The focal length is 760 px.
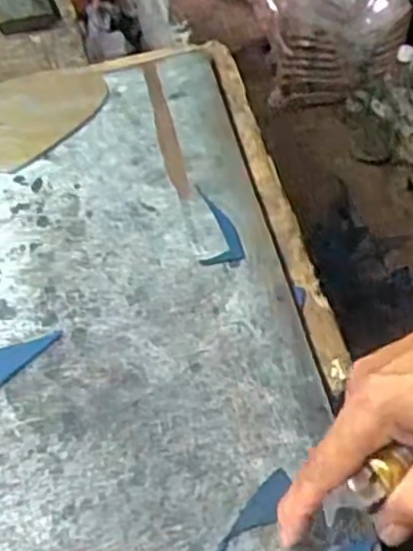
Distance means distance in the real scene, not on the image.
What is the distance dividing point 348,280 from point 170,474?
122.7 cm

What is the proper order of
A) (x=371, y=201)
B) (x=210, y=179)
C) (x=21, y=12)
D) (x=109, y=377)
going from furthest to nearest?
(x=371, y=201) → (x=21, y=12) → (x=210, y=179) → (x=109, y=377)

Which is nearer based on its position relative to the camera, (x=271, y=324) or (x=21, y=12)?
(x=271, y=324)

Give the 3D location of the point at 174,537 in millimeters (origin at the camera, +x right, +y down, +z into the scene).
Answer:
(-17, 136, 397)

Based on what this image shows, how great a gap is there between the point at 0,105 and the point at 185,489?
1.097 ft

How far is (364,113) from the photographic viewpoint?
5.940 ft

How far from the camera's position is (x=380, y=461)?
0.36 m

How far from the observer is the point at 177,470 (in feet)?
1.37

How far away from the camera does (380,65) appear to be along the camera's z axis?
1.76 metres

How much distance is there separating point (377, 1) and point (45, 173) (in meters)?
1.41

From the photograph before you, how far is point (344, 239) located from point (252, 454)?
127.8cm

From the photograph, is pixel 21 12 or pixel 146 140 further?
pixel 21 12

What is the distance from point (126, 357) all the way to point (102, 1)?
2.780 ft

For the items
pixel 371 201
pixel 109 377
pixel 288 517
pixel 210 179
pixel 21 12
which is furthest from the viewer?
pixel 371 201

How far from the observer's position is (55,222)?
1.698 ft

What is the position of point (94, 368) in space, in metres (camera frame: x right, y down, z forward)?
(-0.067, 0.056, 0.454)

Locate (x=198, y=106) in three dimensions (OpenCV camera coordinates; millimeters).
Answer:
(-6, -126, 560)

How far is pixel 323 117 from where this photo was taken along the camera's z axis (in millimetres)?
1833

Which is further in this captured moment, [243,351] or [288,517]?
[243,351]

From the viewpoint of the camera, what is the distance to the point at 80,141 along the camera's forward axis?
0.55 metres

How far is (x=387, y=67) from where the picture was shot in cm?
176.5

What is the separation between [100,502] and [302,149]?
58.57 inches

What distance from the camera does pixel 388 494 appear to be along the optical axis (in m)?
0.36
